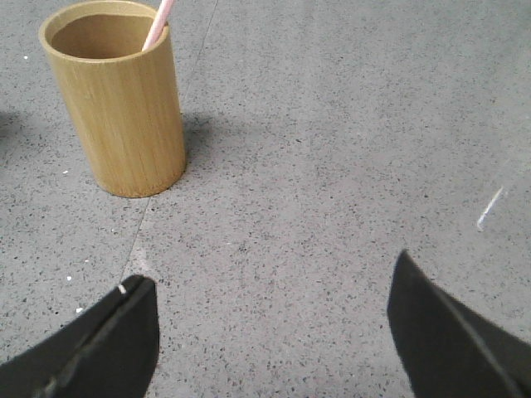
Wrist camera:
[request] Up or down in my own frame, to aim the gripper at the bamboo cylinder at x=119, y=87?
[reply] It's up.
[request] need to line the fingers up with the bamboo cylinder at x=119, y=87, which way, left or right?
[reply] Looks like left.
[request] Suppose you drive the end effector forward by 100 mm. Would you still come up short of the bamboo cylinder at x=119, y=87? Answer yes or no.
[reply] Yes.
